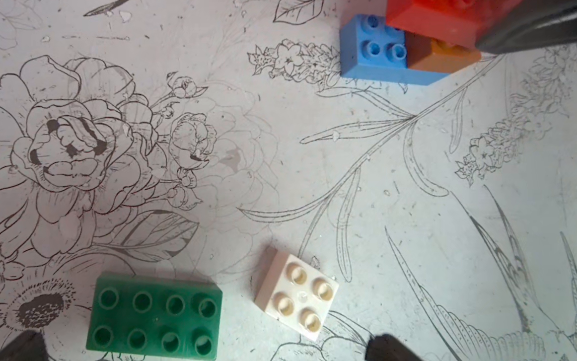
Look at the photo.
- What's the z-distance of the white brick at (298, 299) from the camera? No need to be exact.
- 186 mm
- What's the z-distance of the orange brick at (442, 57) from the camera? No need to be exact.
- 215 mm
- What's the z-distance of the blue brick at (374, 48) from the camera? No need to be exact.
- 217 mm
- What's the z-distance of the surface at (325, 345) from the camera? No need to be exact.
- 209 mm
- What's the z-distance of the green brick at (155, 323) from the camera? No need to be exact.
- 157 mm
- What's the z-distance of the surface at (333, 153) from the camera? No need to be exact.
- 224 mm
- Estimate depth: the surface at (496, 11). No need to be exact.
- 186 mm
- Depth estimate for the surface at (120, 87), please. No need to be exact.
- 178 mm
